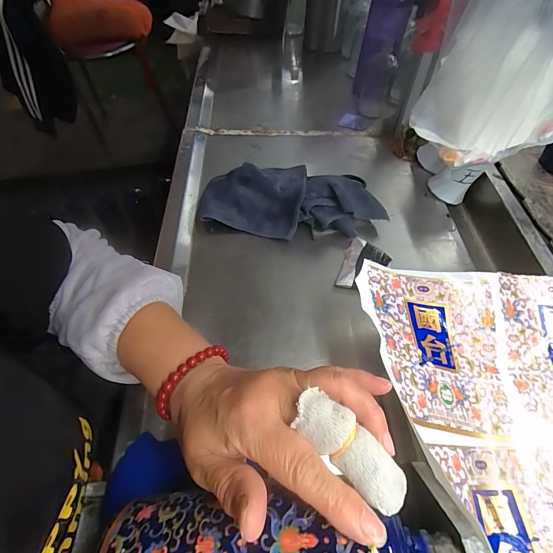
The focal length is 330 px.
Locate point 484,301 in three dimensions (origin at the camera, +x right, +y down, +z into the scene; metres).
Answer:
(0.204, 0.024, 0.327)

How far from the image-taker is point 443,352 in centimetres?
30.6

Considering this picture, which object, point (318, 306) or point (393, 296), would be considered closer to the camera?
point (393, 296)

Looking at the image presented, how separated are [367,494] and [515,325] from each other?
10.00 inches

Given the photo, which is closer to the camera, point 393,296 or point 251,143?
point 393,296

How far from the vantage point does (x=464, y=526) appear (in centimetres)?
17.9

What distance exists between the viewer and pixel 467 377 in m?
0.301

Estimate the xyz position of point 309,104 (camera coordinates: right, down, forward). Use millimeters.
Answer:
(72, -376, 728)

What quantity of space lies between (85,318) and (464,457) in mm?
315

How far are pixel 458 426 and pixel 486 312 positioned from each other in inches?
4.60

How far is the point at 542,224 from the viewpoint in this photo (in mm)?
433

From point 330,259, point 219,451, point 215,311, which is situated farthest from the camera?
point 330,259

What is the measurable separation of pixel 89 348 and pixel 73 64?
1677 millimetres

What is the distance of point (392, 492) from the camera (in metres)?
0.165

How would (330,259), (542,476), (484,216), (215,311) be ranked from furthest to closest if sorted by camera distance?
(484,216)
(330,259)
(215,311)
(542,476)

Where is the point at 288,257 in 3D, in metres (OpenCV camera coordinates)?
(0.015, -0.025, 0.439)

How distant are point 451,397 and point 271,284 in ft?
0.730

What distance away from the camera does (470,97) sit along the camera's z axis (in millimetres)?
276

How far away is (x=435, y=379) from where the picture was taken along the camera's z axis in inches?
11.13

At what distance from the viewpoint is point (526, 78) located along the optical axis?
0.910ft

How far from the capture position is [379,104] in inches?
26.35

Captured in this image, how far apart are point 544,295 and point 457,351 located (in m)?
0.121

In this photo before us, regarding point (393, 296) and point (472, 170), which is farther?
point (472, 170)
